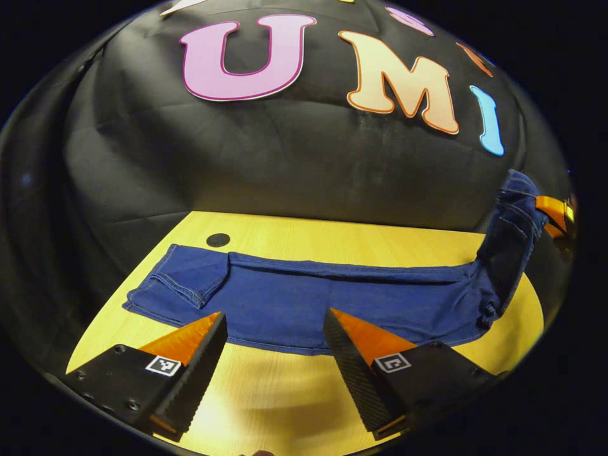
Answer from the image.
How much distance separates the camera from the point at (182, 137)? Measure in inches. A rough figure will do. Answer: It's roughly 15in from the lens.
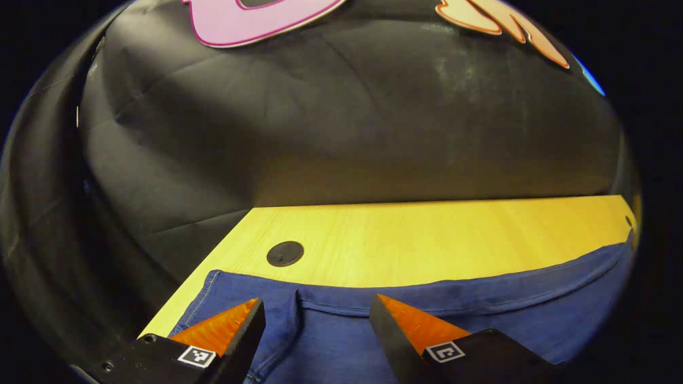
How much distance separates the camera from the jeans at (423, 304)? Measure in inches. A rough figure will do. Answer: It's roughly 7in from the lens.
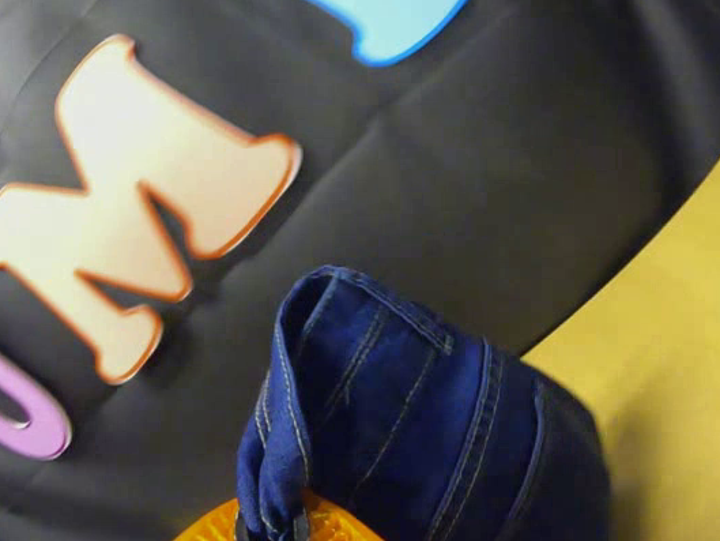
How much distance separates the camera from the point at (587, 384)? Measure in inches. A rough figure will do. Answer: It's roughly 14in from the lens.
